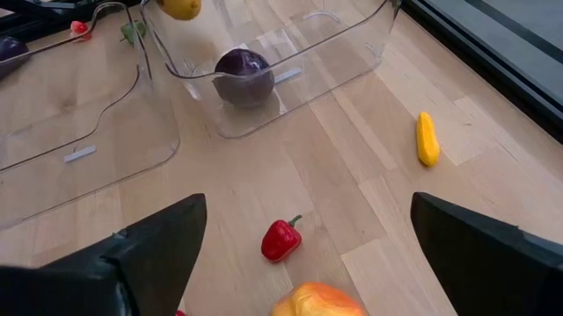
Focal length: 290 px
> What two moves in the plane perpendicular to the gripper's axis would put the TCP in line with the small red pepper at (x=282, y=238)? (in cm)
left: 0.8; down: 9.3
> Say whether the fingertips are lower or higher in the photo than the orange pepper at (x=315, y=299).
higher
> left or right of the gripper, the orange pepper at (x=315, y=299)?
right
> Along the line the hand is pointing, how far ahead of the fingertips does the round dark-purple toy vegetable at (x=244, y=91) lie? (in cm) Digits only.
20.2
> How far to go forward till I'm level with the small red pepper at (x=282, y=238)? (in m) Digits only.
0.108
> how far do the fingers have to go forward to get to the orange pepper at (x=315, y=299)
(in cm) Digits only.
4.4
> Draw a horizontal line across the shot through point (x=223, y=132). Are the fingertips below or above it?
below
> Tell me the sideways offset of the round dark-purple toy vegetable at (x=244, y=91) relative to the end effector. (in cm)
left: 4.7
